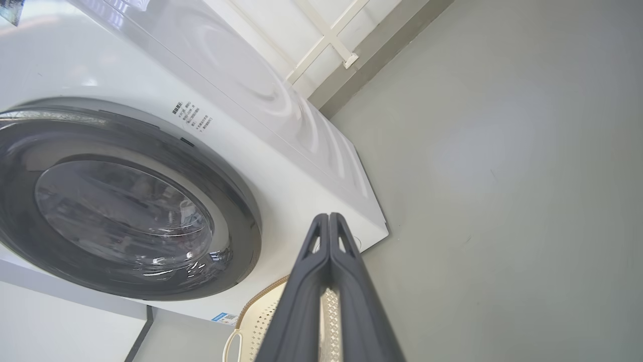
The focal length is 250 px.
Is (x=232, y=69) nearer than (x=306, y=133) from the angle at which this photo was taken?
Yes

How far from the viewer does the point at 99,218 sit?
0.43 m

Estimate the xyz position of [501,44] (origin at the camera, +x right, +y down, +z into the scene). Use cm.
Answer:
(43.9, -33.5, 58.4)

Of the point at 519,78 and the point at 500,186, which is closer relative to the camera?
the point at 500,186

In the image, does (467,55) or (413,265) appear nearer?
(413,265)

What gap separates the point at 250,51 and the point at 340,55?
53.9cm

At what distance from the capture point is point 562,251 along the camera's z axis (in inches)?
12.28

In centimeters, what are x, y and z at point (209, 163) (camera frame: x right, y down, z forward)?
(-15.1, -2.3, 32.8)

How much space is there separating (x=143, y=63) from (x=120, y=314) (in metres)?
1.54

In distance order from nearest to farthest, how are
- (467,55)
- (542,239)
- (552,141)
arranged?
(542,239)
(552,141)
(467,55)

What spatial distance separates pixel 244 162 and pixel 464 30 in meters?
0.78

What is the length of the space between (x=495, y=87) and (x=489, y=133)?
0.431ft

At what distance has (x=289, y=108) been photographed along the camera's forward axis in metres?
0.51

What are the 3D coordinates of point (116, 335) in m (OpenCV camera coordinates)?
(-1.086, 0.816, 1.232)

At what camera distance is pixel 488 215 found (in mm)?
407

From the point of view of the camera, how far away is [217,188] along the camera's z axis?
0.34 metres

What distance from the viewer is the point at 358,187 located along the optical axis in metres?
0.54

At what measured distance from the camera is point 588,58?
0.41m

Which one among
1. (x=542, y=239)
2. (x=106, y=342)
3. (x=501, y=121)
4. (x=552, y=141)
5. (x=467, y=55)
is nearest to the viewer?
(x=542, y=239)

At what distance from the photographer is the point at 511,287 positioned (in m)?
0.34

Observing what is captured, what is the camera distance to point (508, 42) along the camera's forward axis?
1.869 ft

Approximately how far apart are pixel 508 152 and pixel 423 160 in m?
0.17

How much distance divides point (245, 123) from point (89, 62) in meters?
0.18
